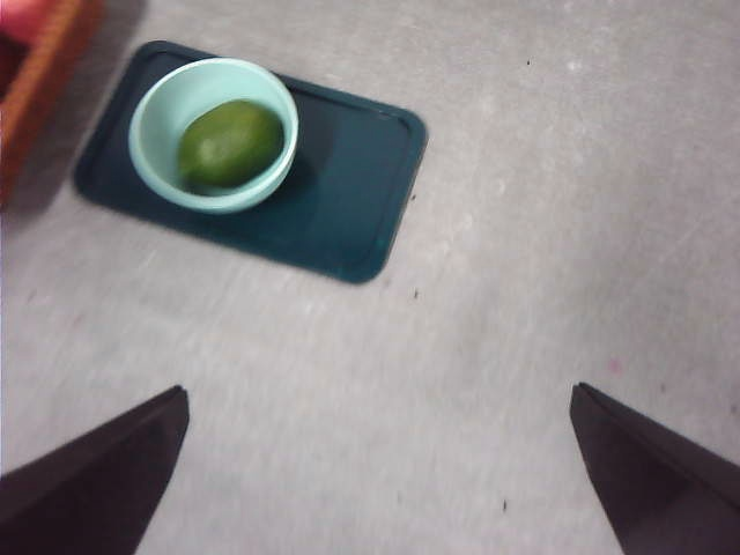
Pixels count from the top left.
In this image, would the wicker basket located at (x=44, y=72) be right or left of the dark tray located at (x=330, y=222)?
left

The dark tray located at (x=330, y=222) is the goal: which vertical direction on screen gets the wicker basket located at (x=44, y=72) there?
down

